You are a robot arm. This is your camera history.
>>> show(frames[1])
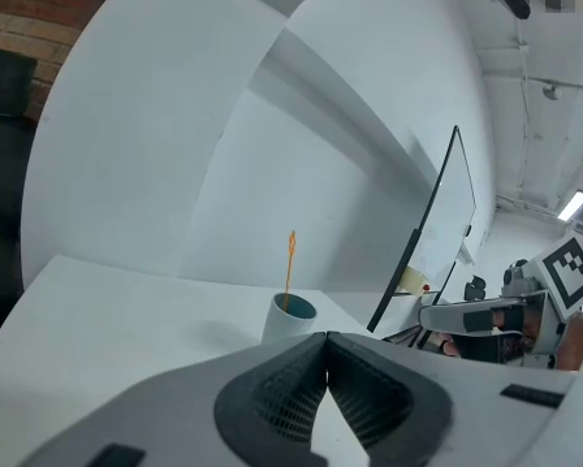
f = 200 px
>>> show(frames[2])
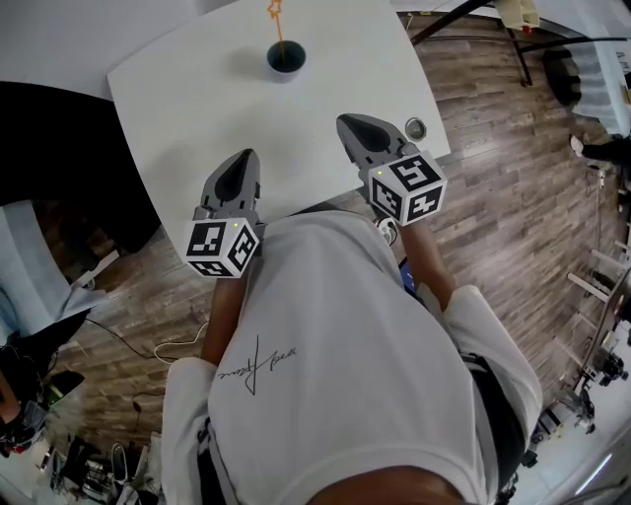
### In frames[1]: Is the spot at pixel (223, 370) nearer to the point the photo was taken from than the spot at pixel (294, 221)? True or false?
True.

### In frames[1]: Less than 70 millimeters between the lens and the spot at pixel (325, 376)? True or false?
False.

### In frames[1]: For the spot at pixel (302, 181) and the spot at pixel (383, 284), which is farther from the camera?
The spot at pixel (383, 284).

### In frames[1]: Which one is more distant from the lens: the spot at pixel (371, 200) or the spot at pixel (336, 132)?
The spot at pixel (371, 200).

